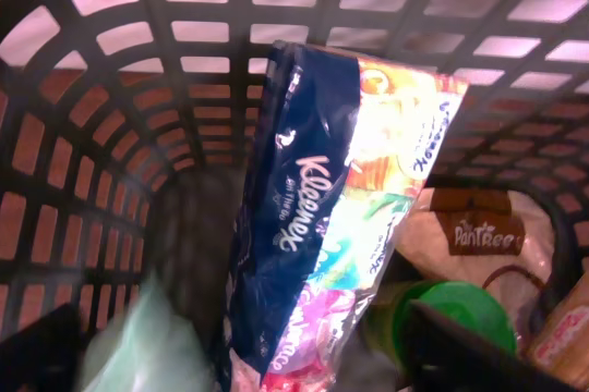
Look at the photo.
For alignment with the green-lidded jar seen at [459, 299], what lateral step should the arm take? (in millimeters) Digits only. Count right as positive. 128
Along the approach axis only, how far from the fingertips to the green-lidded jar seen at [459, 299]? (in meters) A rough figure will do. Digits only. 0.10
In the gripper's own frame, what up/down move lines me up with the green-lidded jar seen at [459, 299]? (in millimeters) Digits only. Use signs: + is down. 82
